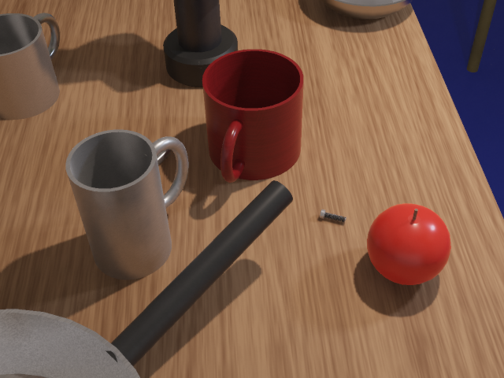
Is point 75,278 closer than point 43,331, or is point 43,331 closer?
point 43,331

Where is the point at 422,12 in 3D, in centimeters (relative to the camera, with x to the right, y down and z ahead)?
(48.5, -50.3, 189.7)

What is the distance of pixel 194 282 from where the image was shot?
0.461 m

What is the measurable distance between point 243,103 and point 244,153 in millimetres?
83

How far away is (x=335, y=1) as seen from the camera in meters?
0.748

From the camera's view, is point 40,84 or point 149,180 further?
point 40,84

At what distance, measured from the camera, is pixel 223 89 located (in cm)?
62.3

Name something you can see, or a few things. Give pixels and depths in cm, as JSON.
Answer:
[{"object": "bolt", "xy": [331, 216], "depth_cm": 56.7}]

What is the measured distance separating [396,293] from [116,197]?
0.743 feet

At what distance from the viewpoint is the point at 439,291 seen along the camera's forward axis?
51.8cm

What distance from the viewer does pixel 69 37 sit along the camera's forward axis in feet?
2.540

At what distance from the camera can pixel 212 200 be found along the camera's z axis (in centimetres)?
59.0

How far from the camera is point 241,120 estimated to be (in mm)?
556

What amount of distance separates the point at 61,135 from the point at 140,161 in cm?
17.3

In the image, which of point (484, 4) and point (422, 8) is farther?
point (422, 8)

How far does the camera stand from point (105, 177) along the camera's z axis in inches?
20.86

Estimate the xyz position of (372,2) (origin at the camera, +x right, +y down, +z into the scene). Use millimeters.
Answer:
(145, -224, 804)

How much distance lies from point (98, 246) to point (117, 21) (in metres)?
0.378
